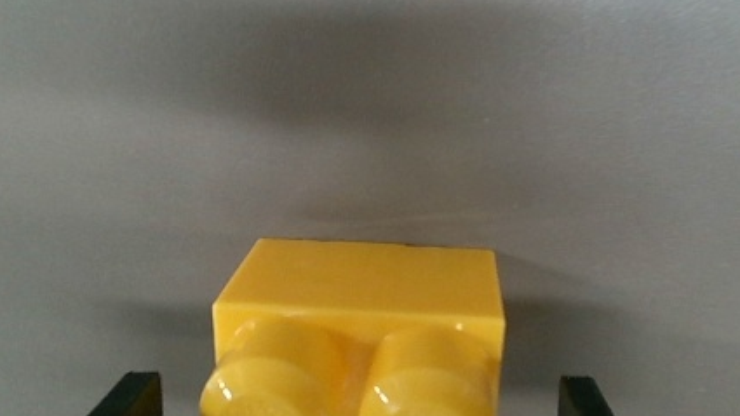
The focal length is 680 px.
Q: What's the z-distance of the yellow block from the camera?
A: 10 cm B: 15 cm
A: B
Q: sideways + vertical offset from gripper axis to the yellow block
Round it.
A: 0 cm right; 2 cm up
